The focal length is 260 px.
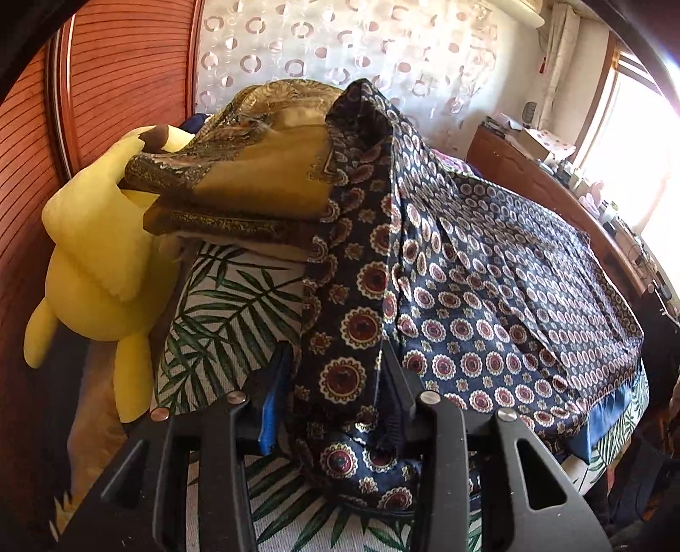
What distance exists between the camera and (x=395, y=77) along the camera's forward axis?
56.02 inches

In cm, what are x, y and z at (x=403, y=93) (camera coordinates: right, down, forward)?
(52.5, -144.0, 151.6)

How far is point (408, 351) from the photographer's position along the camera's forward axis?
5.21 inches

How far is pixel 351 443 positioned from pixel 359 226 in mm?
94

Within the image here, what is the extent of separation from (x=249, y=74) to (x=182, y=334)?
2028 millimetres

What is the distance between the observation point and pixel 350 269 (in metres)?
0.112

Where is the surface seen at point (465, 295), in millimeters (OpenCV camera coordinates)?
(94, 6, 170)

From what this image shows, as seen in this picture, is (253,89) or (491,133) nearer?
(253,89)

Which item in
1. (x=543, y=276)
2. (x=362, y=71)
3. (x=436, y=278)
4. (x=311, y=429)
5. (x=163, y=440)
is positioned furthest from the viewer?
(x=362, y=71)

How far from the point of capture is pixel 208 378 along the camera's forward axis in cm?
11.0

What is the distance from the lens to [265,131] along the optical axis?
199mm

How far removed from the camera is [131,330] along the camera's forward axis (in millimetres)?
277

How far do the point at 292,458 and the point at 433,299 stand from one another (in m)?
0.123

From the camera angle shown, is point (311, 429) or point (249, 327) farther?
point (249, 327)

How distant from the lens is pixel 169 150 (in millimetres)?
314

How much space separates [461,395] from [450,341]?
34 millimetres

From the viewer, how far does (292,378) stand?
10.1 cm
